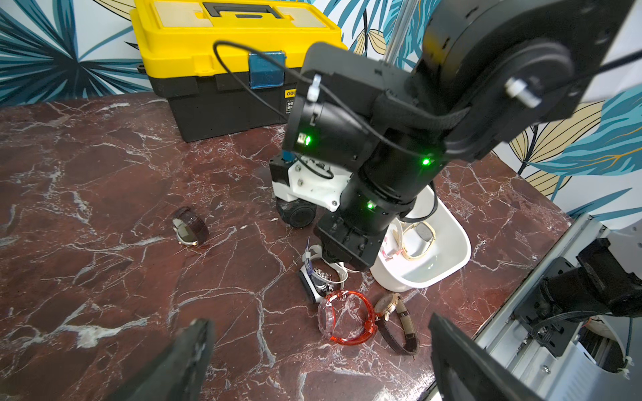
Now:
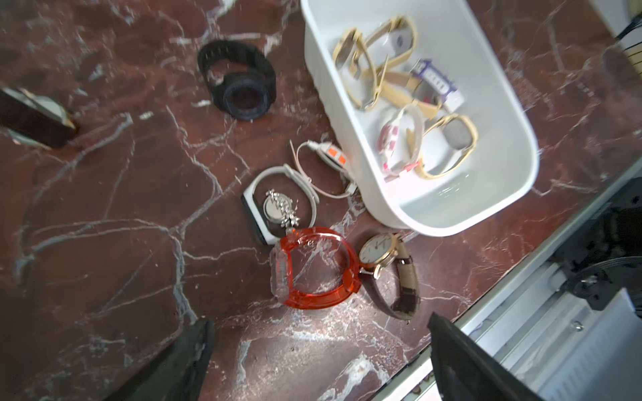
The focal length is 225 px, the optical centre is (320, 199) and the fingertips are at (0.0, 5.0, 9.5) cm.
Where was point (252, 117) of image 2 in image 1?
[302, 226]
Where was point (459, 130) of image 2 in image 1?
[424, 229]
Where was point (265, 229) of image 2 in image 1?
[315, 291]
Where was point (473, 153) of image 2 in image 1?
[436, 242]
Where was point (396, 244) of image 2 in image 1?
[395, 299]
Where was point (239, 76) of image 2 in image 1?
[300, 205]
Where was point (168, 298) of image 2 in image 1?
[253, 339]
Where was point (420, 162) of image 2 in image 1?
[404, 249]
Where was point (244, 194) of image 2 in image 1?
[300, 270]
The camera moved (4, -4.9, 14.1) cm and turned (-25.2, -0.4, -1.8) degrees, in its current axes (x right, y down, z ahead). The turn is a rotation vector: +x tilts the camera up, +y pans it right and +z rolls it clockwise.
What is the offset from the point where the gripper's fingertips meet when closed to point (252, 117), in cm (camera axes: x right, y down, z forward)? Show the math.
Match in image 1: (302, 226)
Lens distortion: small
With the camera's turn undone = (302, 226) rotated by (25.2, 0.4, 1.8) degrees = (304, 124)
Shift in x = 304 - 252 = 52 px
Pixels from centre = 304 - 320 = -16 px
Depth = (focal length × move right - pixels from centre × move ahead) / shift = (225 × 4 - (-16) × 14.1) / 52 = (900 - (-225.6)) / 52 = 1125.6 / 52 = 21.6 cm
Right of the camera ≈ -6.6 cm
Down from the camera ≈ -7.4 cm
From the fingertips = (right, down, depth) - fingertips = (-6.6, -7.4, 21.6) - (0.0, 5.0, 9.5) = (-6.6, -12.4, 12.1) cm
Is that point where the fingertips would close? no
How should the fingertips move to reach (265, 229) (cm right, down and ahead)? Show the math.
Match in image 1: (315, 291)
Lens distortion: small
With the camera's turn undone = (315, 291) rotated by (25.2, 0.4, 1.8) degrees = (316, 187)
Shift in x = 316 - 265 = 51 px
Pixels from centre = 316 - 320 = -4 px
Depth = (focal length × move right - pixels from centre × move ahead) / shift = (225 × 4 - (-4) × 14.1) / 51 = (900 - (-56.4)) / 51 = 956.4 / 51 = 18.8 cm
Right of the camera ≈ -4.6 cm
Down from the camera ≈ 2.3 cm
From the fingertips = (right, down, depth) - fingertips = (-4.6, 2.3, 18.8) - (0.0, 5.0, 9.5) = (-4.6, -2.7, 9.3) cm
Is that point where the fingertips would close? no
